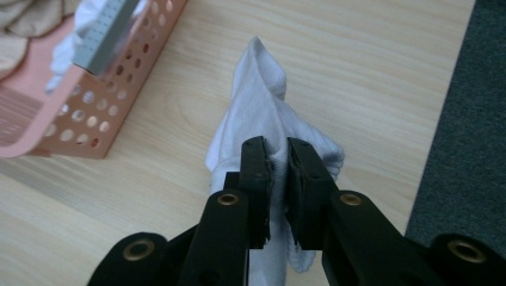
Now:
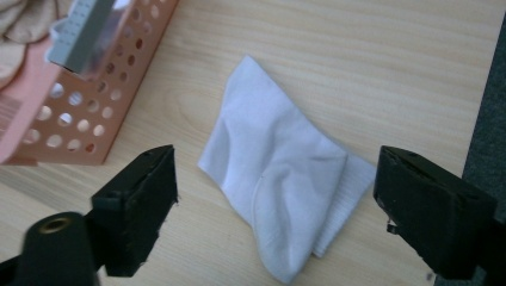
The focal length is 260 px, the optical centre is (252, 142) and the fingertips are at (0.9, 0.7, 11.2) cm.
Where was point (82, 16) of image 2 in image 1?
[105, 25]
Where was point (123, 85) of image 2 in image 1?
[129, 85]
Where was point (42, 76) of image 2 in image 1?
[64, 77]
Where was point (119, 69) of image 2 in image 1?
[127, 71]
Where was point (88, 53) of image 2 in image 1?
[106, 58]
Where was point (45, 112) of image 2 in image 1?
[64, 109]
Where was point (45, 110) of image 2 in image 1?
[64, 107]
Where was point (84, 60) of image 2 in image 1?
[102, 64]
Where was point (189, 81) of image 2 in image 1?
[189, 86]
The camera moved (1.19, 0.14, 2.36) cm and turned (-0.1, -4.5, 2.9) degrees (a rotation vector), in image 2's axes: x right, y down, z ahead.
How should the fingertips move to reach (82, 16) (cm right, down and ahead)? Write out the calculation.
Same point in image 1: (105, 25)
Lens distortion: small
With the camera's turn undone = (105, 25) rotated by (0.1, 4.5, -2.9) degrees = (125, 36)
Disparity in x = 125 − 82 = 43 px
Pixels from centre = 125 − 252 = -127 px
Depth = (focal length × move right − pixels from centre × move ahead) / disparity = (260 × 1.19 − (-127) × 2.36) / 43 = (309.4 − (-299.72)) / 43 = 609.12 / 43 = 14.2 cm
Right of the camera ≈ -9.4 cm
Down from the camera ≈ -7.0 cm
Offset = (right, down, depth) − fingertips = (-9.4, -7.0, 14.2) − (0.9, 0.7, 11.2) = (-10.3, -7.7, 3.0) cm
If I closed now, would that point be between the fingertips? no
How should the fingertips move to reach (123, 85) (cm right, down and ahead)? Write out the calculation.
Same point in image 1: (129, 85)
Lens distortion: small
With the camera's turn undone = (129, 85) rotated by (0.1, 4.5, -2.9) degrees = (150, 92)
Disparity in x = 150 − 123 = 27 px
Pixels from centre = 150 − 252 = -102 px
Depth = (focal length × move right − pixels from centre × move ahead) / disparity = (260 × 1.19 − (-102) × 2.36) / 27 = (309.4 − (-240.72)) / 27 = 550.12 / 27 = 20.4 cm
Right of the camera = (x − centre x) × depth / focal length = (123 − 252) × 20.4 / 260 = -10.1 cm
Down from the camera = (y − centre y) × depth / focal length = (85 − 142) × 20.4 / 260 = -4.5 cm
Offset = (right, down, depth) − fingertips = (-10.1, -4.5, 20.4) − (0.9, 0.7, 11.2) = (-11.0, -5.2, 9.2) cm
If I closed now, would that point be between the fingertips? no
